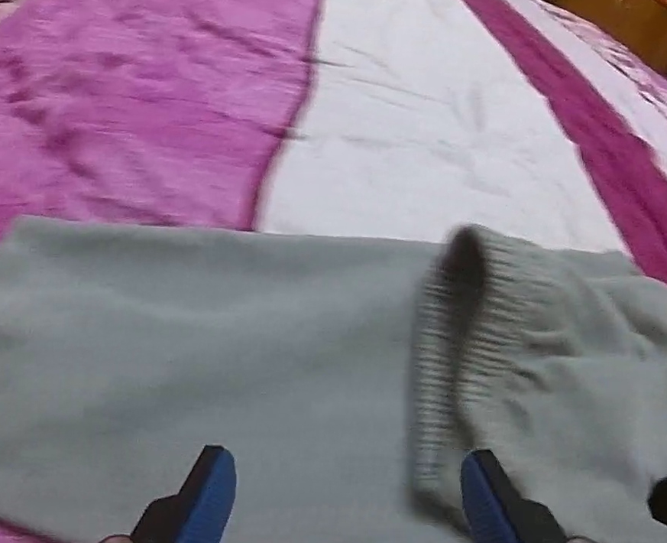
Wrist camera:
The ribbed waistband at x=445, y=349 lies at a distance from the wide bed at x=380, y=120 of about 9 in.
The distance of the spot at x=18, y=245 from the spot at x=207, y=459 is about 6 in.
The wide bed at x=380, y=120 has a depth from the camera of 15 in.
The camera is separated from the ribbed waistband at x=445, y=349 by 8 in.
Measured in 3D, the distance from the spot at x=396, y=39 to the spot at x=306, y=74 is 7 in.
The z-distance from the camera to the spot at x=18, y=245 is 7 in.
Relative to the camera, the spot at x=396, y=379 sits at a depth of 8 in.
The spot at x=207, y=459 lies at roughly 4 in from the camera.
